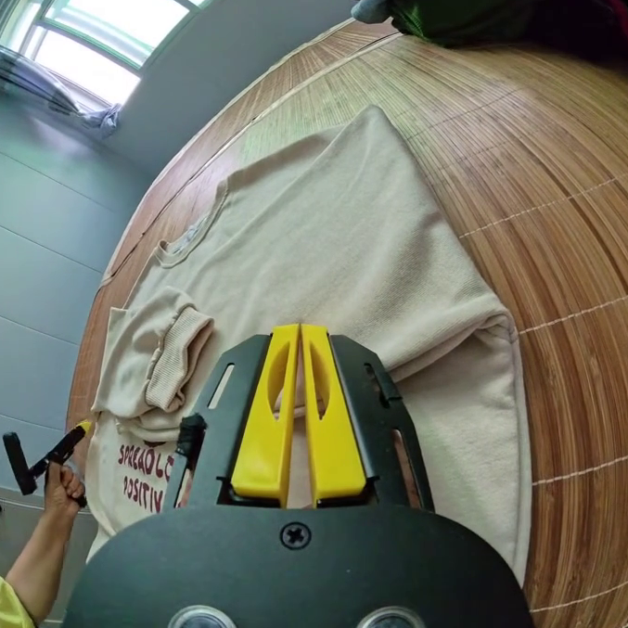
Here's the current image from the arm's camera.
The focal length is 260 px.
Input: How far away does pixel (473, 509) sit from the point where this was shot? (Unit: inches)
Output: 3.5 inches
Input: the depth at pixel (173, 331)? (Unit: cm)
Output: 30.4 centimeters
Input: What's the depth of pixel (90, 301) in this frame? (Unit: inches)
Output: 60.2 inches
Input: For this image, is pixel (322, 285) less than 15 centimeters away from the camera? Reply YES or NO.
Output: NO
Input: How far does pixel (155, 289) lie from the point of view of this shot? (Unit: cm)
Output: 48.9 centimeters
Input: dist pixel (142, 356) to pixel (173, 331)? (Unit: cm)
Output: 9.0 centimeters
